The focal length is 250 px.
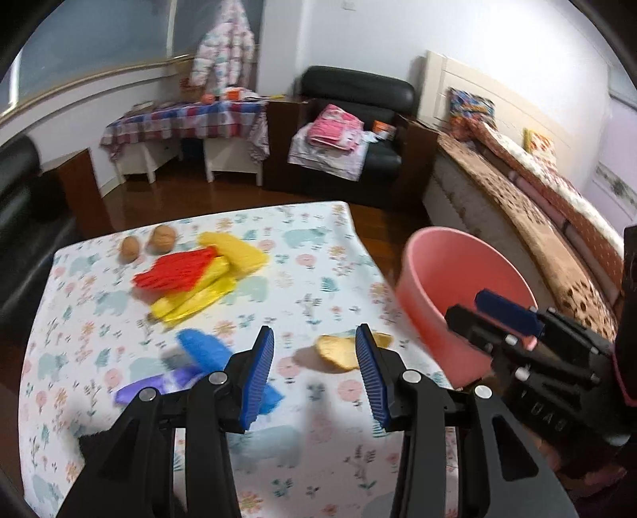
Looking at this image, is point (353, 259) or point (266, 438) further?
point (353, 259)

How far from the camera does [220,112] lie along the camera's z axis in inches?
42.19

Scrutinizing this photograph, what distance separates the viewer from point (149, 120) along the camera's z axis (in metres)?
1.076

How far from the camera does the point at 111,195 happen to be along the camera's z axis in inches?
51.83

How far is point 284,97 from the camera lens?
4.029 feet

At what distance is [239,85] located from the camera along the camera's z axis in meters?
1.250

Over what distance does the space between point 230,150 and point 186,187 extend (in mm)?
403

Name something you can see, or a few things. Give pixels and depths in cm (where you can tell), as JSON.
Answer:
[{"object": "pink bin", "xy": [462, 295], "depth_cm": 38.4}, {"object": "floral table", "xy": [311, 287], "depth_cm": 27.8}, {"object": "bed", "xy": [538, 207]}, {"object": "black armchair", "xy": [350, 132], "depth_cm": 112.0}, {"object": "yellow-brown peel", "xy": [339, 351], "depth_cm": 20.7}, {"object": "checked side table", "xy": [187, 124], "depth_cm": 110.6}]

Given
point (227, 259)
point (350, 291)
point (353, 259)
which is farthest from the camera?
point (353, 259)

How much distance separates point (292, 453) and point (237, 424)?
0.132 metres

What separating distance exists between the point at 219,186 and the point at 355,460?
62.16 inches

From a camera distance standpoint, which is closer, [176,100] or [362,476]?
[362,476]

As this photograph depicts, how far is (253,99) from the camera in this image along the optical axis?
114.9cm

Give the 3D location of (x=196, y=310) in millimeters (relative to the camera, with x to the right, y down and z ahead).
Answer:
(-123, 42, 229)

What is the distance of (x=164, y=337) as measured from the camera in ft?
0.681

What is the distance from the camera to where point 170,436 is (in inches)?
2.23

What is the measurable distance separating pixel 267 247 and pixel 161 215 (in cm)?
122.2

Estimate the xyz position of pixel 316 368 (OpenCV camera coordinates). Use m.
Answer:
(0.000, 0.089, 0.211)
